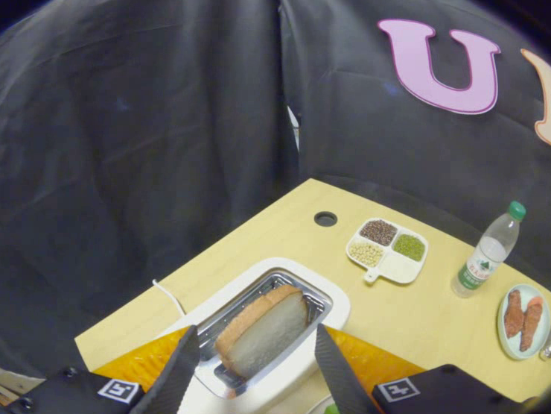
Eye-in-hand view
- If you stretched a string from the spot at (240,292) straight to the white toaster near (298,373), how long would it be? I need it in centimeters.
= 10.5
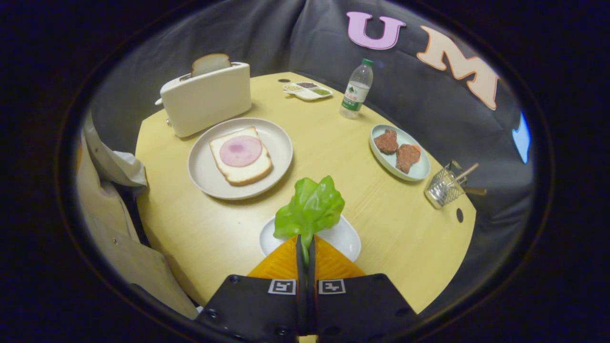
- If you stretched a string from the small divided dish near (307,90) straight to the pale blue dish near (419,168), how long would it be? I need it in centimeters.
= 46.9
